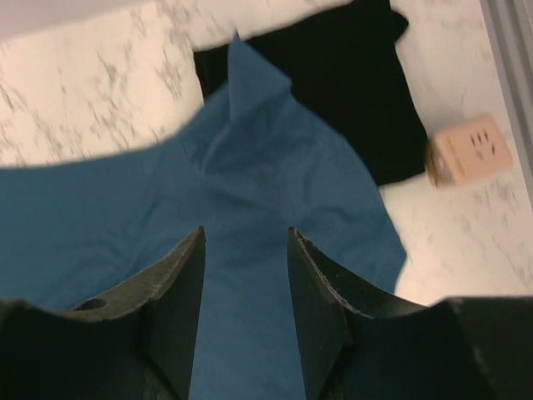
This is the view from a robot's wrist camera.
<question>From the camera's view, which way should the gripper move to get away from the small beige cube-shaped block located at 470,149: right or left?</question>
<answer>left</answer>
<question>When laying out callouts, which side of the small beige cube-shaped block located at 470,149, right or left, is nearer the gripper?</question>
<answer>left</answer>
